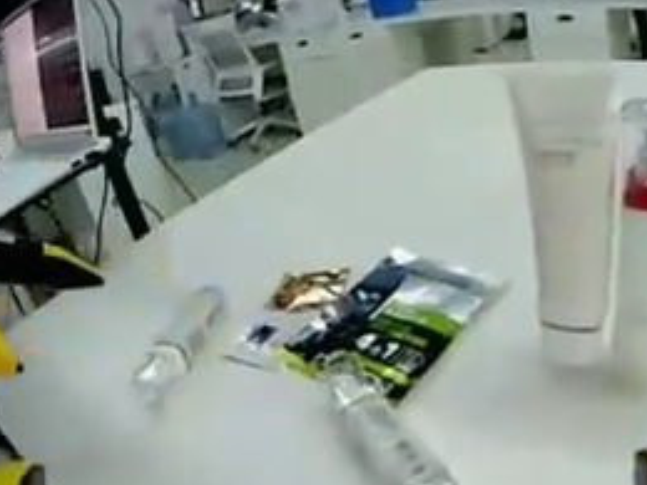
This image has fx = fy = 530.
<question>Is the spot at (x=279, y=65) at less than 490 cm from the camera?</question>
<answer>Yes.</answer>
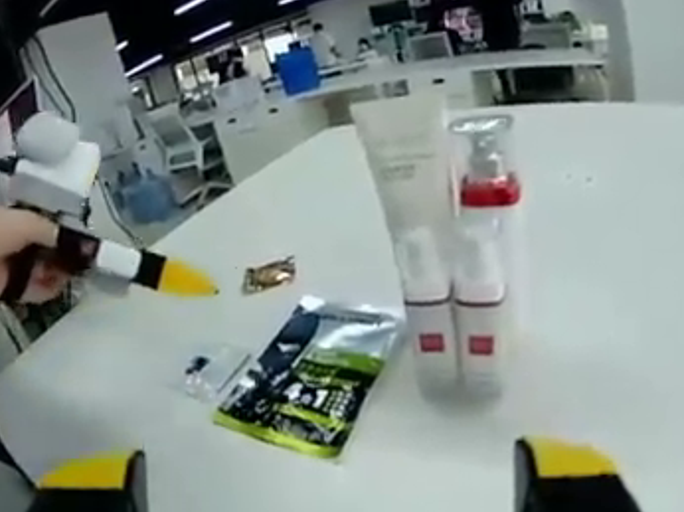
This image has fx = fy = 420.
<question>Is the spot at (x=663, y=441) at less than 39 cm from the camera?</question>
<answer>Yes.</answer>
